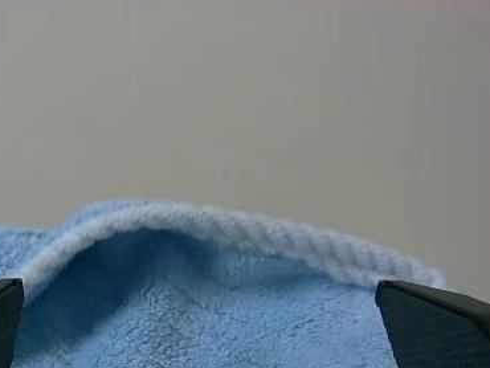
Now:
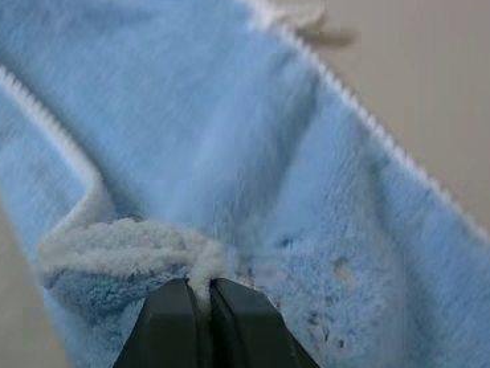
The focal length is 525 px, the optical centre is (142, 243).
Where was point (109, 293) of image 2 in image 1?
moved
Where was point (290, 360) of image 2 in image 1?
on the gripper
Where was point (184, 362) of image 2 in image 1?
on the gripper
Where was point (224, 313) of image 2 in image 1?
on the gripper
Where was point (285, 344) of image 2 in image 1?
on the gripper
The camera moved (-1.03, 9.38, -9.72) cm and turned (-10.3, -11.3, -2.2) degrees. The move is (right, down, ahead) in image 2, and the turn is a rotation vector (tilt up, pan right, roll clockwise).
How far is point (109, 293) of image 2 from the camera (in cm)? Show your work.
Same point in image 1: it moved, so can't triangulate
Estimated depth ≈ 10.7 cm
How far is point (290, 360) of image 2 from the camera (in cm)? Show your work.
Same point in image 1: it moves with the camera, so can't triangulate
Estimated depth ≈ 7.0 cm
